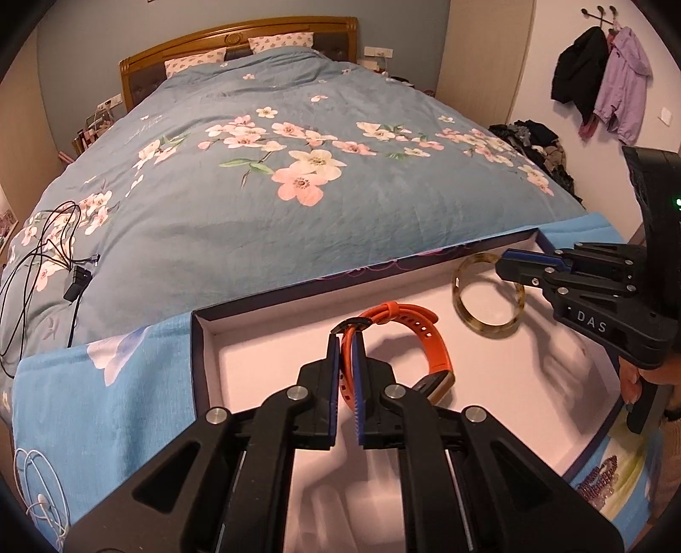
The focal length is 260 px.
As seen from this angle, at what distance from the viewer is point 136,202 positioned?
1.047 feet

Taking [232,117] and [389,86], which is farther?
[389,86]

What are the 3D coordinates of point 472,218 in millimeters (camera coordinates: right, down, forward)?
(213, -92, 392)

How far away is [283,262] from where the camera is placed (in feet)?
1.015

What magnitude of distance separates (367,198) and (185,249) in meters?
0.255

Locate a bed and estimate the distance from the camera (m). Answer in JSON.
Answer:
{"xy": [256, 204], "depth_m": 0.320}

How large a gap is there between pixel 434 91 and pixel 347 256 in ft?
8.394

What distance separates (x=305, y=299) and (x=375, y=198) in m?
0.249

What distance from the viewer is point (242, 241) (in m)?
0.301

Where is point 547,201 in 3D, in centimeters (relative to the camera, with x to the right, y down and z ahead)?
(49.0, -17.4, 47.1)

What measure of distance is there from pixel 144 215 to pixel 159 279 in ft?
0.404

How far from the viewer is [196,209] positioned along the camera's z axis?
0.996ft

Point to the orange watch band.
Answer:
(409, 336)

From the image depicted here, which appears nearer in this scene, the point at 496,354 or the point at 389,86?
the point at 496,354

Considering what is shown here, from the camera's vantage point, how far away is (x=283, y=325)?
0.532 ft

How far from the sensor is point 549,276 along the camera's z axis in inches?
5.15

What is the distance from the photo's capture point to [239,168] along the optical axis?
35.1 cm

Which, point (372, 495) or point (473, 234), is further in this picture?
point (473, 234)

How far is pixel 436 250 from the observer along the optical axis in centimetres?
17.4
